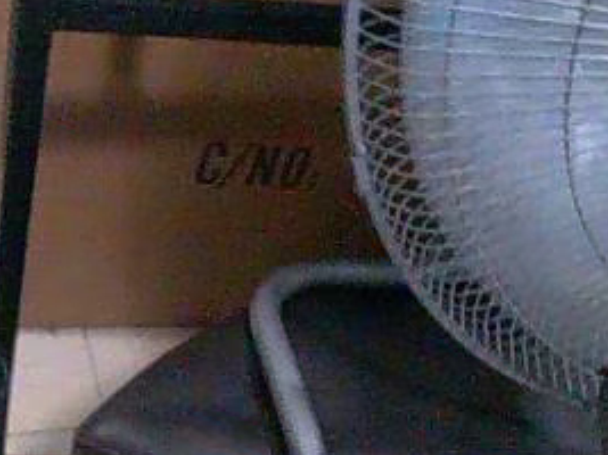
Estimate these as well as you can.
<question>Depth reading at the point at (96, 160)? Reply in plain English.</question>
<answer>The image puts the point at (96, 160) at a depth of 84.1 cm.</answer>
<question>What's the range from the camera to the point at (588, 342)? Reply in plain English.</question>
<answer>Looking through the camera, the point at (588, 342) is about 51.2 cm away.</answer>
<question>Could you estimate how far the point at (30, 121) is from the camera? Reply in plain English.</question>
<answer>The scene depth at the point at (30, 121) is 61.1 cm.</answer>
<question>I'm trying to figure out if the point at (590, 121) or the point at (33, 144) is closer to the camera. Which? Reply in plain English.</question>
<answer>Of the point at (590, 121) and the point at (33, 144), the lower depth value goes to the point at (590, 121).</answer>
